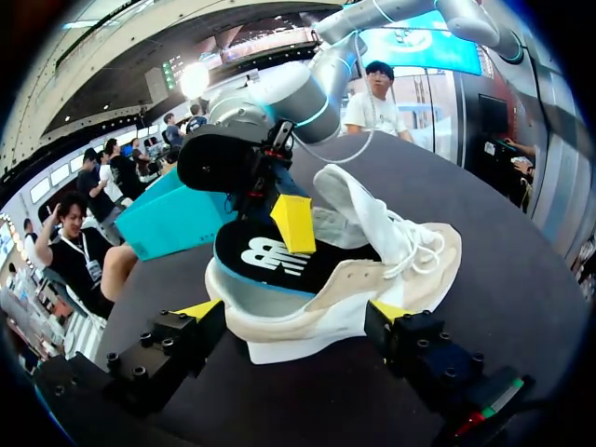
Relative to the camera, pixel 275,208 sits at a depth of 14 centimeters.
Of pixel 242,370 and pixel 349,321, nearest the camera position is pixel 349,321.
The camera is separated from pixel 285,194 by 14 centimeters.
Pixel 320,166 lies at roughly 60 centimeters from the camera.
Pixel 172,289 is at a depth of 31 centimeters.
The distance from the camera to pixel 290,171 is 62 centimeters.
